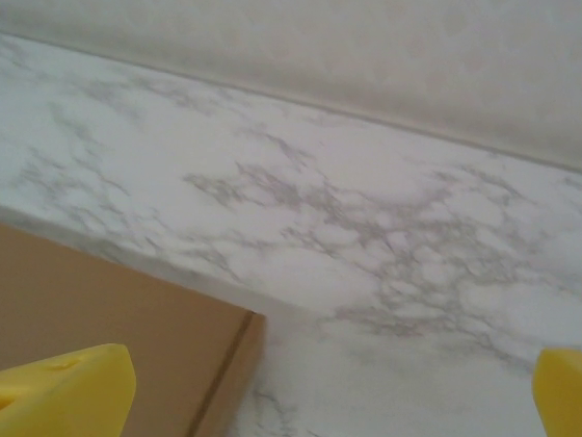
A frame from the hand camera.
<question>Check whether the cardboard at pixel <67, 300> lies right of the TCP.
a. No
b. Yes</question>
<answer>a</answer>
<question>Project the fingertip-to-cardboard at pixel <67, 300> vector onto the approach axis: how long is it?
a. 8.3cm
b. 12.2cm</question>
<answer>b</answer>
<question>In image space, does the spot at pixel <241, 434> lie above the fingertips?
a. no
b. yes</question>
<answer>a</answer>
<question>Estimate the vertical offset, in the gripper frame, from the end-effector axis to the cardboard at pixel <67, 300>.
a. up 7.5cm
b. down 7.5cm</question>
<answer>b</answer>
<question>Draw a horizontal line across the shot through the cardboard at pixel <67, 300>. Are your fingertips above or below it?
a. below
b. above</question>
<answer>a</answer>
